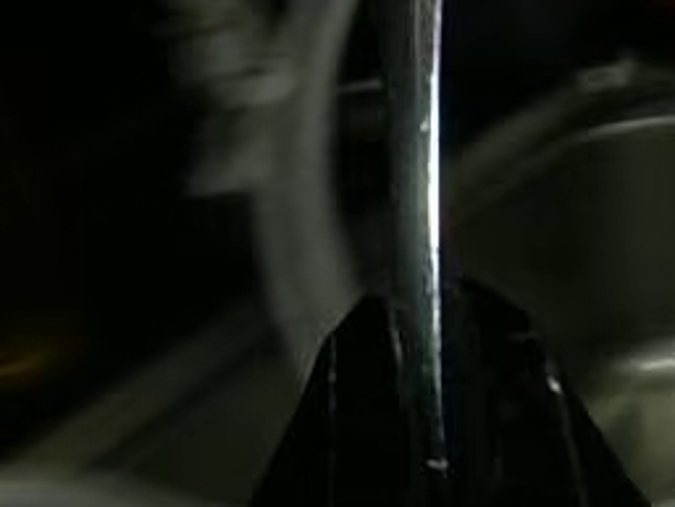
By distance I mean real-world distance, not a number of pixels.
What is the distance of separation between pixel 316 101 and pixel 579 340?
0.908 ft

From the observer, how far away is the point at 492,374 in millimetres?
84

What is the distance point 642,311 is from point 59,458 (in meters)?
0.36

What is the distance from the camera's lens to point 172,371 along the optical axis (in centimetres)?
42.8

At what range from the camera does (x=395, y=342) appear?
0.09 metres

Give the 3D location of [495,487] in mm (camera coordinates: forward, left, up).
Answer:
(75, -11, -16)

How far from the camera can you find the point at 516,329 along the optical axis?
8.8 centimetres

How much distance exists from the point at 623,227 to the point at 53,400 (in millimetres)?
334

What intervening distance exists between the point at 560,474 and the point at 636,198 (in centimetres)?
54.5

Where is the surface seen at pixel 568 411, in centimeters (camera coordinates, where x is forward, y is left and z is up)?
(8.1, -1.7, -1.2)

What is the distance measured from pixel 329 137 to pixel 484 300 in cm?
29.2

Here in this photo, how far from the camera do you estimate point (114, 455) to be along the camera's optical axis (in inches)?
16.20

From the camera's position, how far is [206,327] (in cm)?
44.0

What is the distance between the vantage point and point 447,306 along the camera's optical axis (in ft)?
0.30

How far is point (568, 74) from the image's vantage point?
60.9 cm

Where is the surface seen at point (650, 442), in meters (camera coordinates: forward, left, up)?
(0.592, -0.171, -0.103)

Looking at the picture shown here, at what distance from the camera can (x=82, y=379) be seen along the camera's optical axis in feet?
1.39
